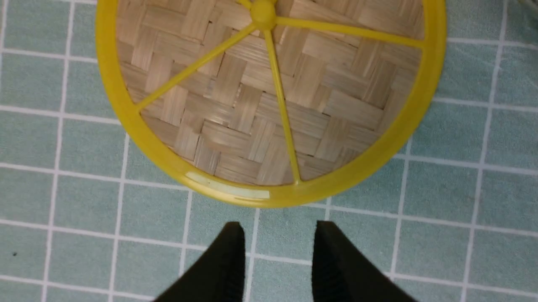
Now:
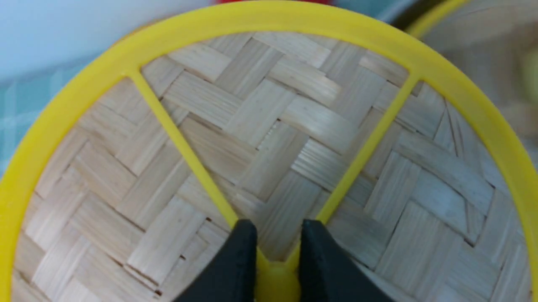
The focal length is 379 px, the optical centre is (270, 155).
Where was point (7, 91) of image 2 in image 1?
out of view
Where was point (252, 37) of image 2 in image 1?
out of view
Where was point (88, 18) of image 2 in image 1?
out of view
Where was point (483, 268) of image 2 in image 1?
out of view
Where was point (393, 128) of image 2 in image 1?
out of view
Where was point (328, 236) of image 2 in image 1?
on the gripper
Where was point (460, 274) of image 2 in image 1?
out of view
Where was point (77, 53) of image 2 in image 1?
out of view
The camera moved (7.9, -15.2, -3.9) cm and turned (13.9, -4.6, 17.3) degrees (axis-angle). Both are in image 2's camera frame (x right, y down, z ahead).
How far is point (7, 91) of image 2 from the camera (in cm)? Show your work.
Same point in image 1: out of view, so can't triangulate
Depth ~ 36.9 cm
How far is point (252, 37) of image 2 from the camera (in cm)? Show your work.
Same point in image 1: out of view, so can't triangulate
Depth ~ 15.2 cm
